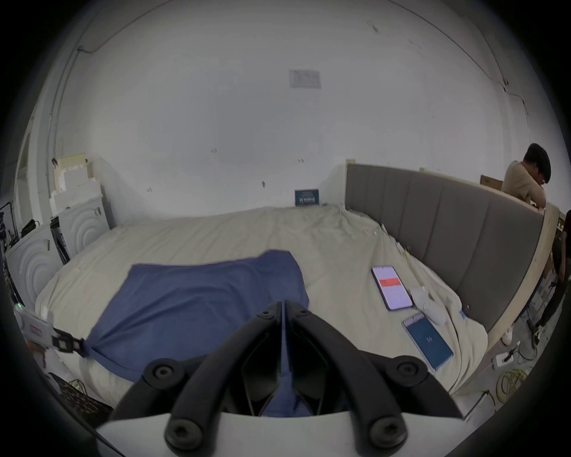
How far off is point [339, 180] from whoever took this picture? 1.197 m.
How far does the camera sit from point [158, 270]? 0.500 m.
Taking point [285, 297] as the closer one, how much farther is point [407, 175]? 0.087 m.
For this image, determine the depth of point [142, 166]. 1.003 m.
